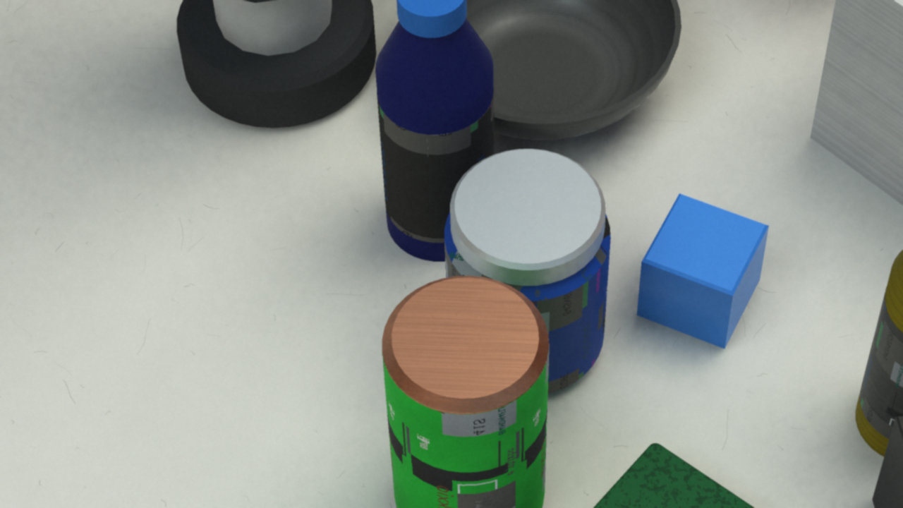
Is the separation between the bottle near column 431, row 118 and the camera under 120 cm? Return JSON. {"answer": true}
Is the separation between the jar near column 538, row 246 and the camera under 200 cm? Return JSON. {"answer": true}
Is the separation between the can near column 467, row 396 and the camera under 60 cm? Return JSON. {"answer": false}
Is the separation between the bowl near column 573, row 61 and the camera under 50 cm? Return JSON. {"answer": false}
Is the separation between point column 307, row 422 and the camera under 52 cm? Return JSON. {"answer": false}
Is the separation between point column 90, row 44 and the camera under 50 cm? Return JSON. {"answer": false}
